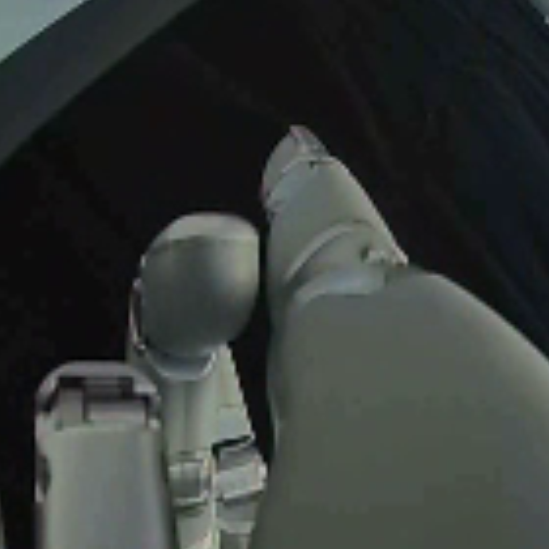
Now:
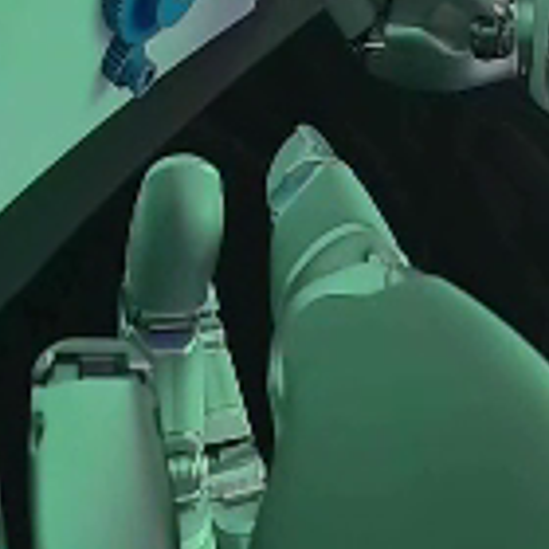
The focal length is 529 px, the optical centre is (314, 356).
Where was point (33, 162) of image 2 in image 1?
out of view
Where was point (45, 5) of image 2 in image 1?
out of view
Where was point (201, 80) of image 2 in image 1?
out of view
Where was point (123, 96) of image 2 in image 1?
out of view
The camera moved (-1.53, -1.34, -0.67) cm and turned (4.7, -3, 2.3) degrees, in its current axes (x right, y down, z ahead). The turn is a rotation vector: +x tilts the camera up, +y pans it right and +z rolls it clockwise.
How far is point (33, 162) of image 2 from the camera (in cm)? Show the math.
Same point in image 1: out of view, so can't triangulate
Depth by eye: about 21.9 cm
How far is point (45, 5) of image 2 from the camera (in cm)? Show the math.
Same point in image 1: out of view, so can't triangulate
Depth by eye: about 16.2 cm
